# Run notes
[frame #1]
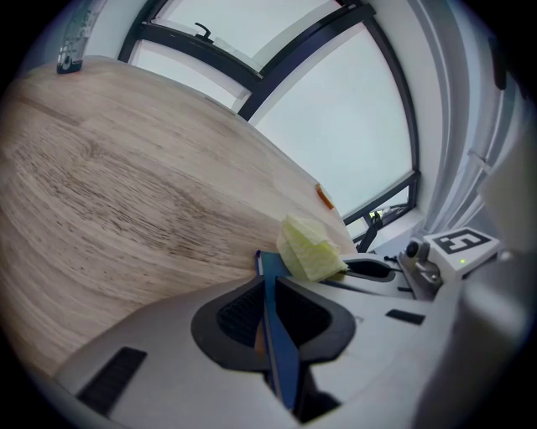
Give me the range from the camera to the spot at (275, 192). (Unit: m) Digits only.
0.229
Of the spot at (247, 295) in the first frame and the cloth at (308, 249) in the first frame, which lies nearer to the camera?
spot at (247, 295) in the first frame
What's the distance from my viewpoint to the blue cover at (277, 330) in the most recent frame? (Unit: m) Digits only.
0.096
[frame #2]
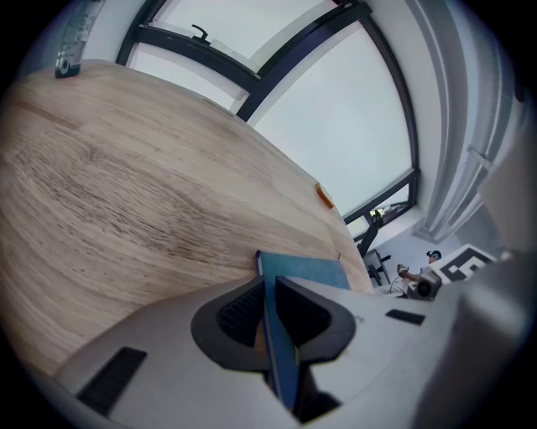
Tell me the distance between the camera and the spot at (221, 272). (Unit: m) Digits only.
0.091
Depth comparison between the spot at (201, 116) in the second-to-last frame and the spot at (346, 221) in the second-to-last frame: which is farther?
spot at (346, 221) in the second-to-last frame
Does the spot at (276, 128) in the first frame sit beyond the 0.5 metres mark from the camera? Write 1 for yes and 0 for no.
1
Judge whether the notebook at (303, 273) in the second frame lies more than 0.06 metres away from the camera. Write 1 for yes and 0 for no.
1
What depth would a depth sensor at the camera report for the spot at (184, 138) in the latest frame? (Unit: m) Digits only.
0.146
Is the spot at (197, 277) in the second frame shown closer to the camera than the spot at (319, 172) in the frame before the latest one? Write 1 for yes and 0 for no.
1
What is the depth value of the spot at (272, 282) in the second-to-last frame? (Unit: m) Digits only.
0.116
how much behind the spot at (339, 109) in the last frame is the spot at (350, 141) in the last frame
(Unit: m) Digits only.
0.182
